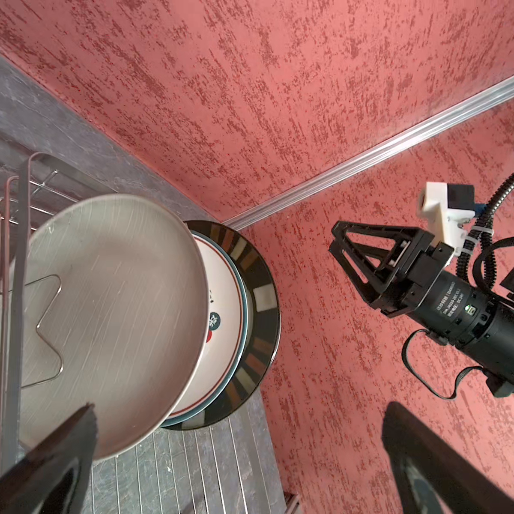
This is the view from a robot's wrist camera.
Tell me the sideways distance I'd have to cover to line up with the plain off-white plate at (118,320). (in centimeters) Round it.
10 cm to the left.

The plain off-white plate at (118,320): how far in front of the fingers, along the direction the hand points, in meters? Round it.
Roughly 0.14 m ahead of the tips.

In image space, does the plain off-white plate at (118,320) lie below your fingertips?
No.

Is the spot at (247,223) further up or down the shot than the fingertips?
The spot at (247,223) is further up in the shot.

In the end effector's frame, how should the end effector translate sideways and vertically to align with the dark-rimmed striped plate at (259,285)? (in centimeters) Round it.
It's 3 cm to the right and 9 cm down.

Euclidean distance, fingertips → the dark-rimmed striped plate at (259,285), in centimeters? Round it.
About 24 cm straight-line.

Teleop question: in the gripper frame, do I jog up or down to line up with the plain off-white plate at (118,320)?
For pointing at the plain off-white plate at (118,320), the required vertical shift in the gripper frame is down.

